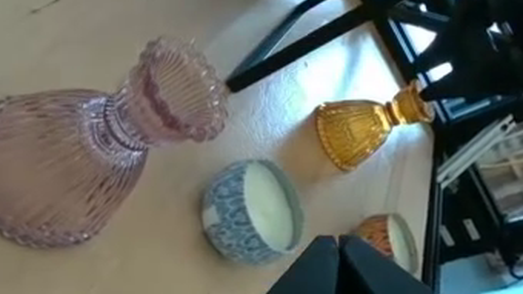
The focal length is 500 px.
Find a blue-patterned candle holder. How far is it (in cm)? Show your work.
Pixel: (233, 216)
Endpoints: (229, 167), (272, 259)
Apparent size = sqrt((272 - 229)^2 + (259 - 167)^2) = 102 px
Physical size: about 5.7 cm
Depth = focal length * physical size / apparent size = 500 * 5.7 / 102 = 27.9 cm
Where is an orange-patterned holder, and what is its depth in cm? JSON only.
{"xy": [383, 228], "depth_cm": 41.9}
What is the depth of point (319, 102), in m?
0.47
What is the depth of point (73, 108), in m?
0.19
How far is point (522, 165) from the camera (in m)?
2.90
